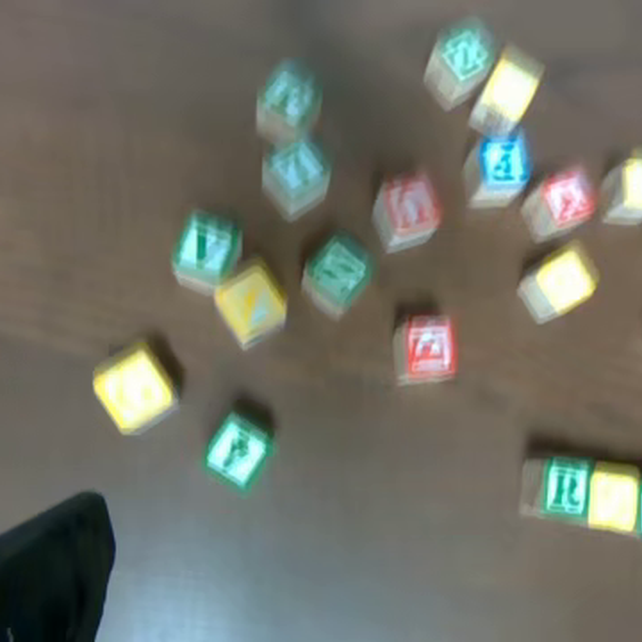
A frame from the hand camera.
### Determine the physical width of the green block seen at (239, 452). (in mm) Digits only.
29

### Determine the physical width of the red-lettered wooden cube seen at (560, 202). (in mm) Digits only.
48

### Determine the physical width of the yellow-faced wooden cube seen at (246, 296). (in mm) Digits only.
35

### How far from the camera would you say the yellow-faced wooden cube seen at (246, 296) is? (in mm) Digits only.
321

